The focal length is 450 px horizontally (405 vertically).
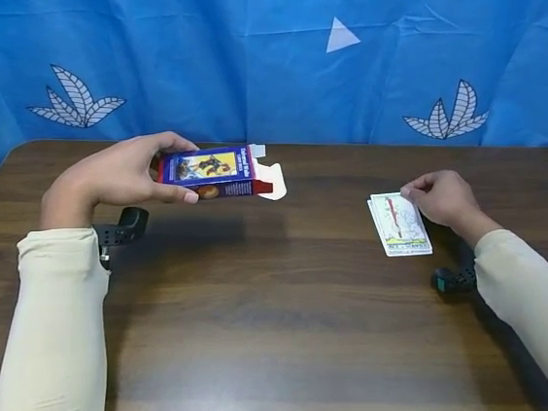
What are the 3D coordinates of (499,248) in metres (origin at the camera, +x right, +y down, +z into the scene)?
(0.232, 0.047, 0.476)

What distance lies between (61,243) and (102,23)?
354 millimetres

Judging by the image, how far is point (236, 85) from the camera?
632 mm

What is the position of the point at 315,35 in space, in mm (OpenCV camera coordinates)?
(56, -252, 573)

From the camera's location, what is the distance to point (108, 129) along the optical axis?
71.0 cm

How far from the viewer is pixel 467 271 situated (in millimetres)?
513

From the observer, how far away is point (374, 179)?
691mm

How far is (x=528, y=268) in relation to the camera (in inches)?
17.76

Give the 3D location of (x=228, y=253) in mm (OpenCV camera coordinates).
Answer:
(-59, 67, 581)

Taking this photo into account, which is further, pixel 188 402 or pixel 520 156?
pixel 520 156

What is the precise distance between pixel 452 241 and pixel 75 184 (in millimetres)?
458

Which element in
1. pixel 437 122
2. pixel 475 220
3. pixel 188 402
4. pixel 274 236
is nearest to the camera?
pixel 188 402

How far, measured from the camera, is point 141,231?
1.498 ft

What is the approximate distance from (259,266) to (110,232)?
0.206m

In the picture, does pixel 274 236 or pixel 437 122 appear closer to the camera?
pixel 274 236

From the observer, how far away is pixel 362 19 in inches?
22.49

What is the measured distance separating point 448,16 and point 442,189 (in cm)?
25.0

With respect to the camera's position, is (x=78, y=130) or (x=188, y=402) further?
(x=78, y=130)

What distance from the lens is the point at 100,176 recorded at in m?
0.406

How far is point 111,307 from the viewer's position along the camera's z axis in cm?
52.8

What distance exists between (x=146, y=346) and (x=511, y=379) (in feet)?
1.242

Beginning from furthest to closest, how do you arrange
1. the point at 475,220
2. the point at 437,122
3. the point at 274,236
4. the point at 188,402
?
the point at 437,122
the point at 274,236
the point at 475,220
the point at 188,402

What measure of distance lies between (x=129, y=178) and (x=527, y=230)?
51.0 cm
